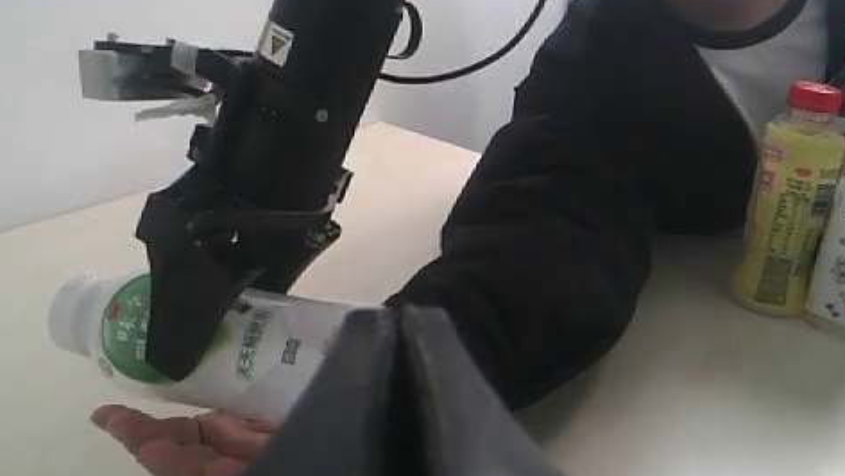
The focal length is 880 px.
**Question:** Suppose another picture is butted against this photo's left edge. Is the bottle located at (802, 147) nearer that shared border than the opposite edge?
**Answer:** no

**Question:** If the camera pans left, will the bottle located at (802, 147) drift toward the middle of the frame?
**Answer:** no

